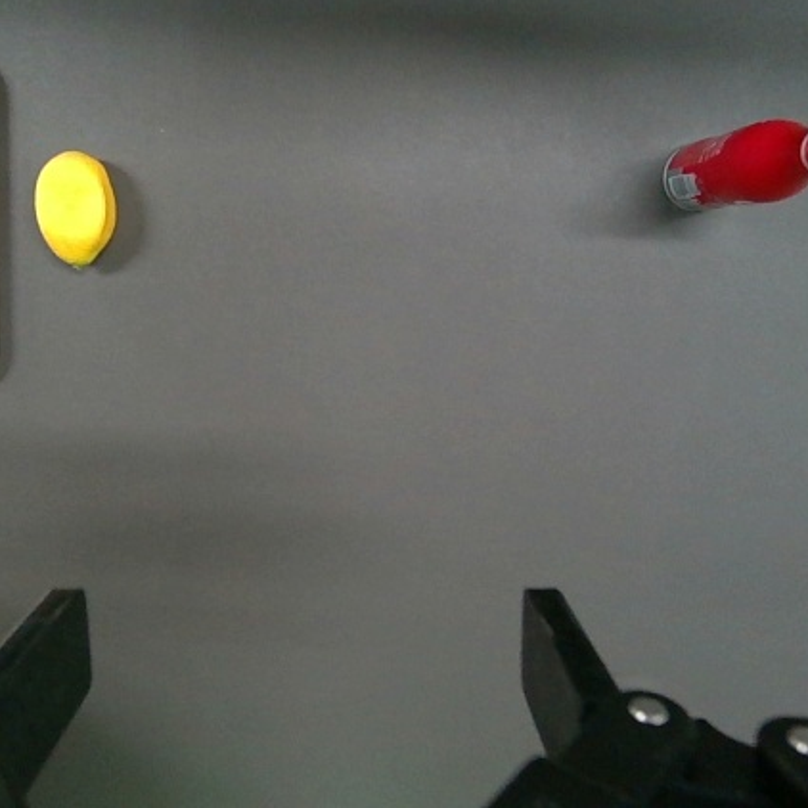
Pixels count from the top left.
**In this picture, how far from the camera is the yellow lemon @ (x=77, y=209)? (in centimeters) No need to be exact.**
I'd estimate 55 cm.

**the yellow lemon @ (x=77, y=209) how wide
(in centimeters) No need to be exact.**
6 cm, roughly.

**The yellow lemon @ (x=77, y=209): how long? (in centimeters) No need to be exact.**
Probably 8 cm.

